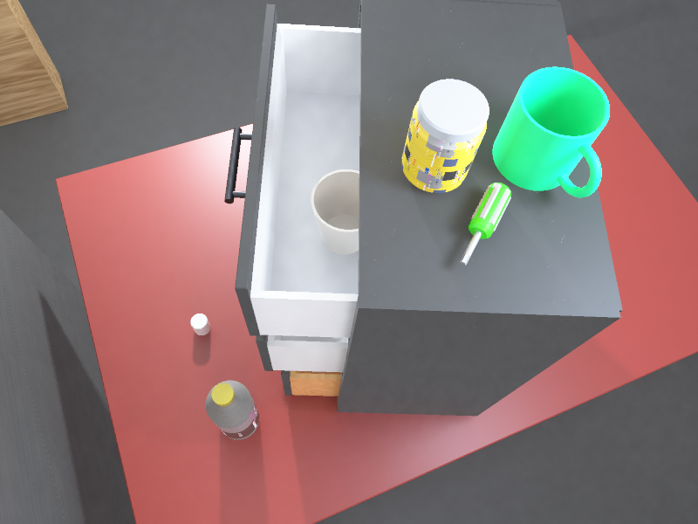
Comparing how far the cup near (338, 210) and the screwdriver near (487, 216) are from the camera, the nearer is the screwdriver.
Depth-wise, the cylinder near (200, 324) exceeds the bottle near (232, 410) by 19cm.
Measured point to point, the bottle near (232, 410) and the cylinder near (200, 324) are 24cm apart.
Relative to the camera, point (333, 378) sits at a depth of 87cm.
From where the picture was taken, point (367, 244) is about 55cm away.
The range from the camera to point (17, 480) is 86cm.
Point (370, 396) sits 86cm from the camera.
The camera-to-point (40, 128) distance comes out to 209cm.
